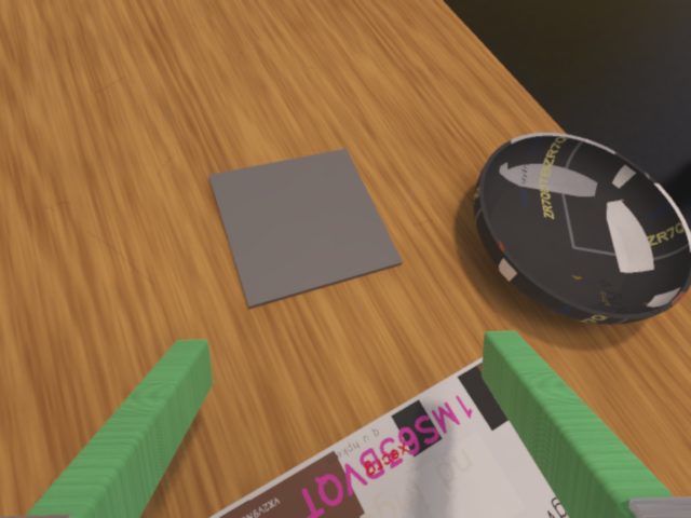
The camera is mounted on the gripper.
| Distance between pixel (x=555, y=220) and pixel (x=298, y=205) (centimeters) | 12.8 centimeters |
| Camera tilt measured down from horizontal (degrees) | 59 degrees |
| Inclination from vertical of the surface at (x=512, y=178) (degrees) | 53 degrees |
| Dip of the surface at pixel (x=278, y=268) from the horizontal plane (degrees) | 0 degrees |
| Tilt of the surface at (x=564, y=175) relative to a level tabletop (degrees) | 40 degrees |
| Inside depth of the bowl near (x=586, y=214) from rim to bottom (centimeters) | 2.1 centimeters |
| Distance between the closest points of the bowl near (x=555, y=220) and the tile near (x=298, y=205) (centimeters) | 3.5 centimeters |
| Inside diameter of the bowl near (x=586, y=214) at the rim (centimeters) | 9.5 centimeters |
